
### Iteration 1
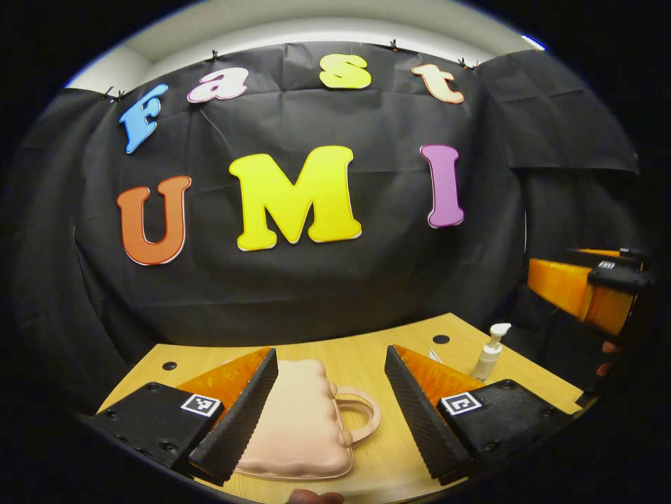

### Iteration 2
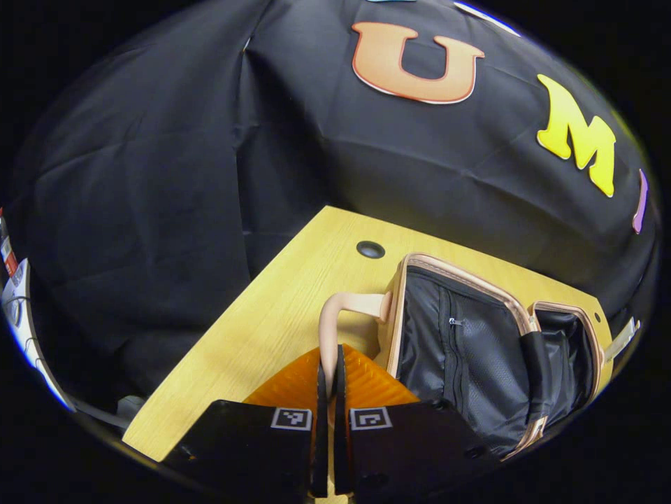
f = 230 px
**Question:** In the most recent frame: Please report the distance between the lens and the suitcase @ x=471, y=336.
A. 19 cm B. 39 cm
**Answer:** A

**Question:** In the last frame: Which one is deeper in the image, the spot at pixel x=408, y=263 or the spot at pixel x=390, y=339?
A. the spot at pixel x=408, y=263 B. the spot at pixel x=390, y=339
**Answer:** A

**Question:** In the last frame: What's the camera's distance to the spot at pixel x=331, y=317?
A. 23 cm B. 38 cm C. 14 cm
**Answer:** C

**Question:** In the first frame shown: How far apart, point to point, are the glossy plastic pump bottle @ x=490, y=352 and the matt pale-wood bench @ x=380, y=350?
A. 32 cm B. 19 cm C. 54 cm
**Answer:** A

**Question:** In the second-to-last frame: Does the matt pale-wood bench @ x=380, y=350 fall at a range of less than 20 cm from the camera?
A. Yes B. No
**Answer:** B

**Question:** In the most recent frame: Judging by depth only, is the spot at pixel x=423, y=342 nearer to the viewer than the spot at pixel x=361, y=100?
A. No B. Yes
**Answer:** B

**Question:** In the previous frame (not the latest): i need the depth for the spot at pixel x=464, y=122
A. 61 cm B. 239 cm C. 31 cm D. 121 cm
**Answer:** A

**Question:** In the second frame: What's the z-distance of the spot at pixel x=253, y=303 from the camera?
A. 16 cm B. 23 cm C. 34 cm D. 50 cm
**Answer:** B

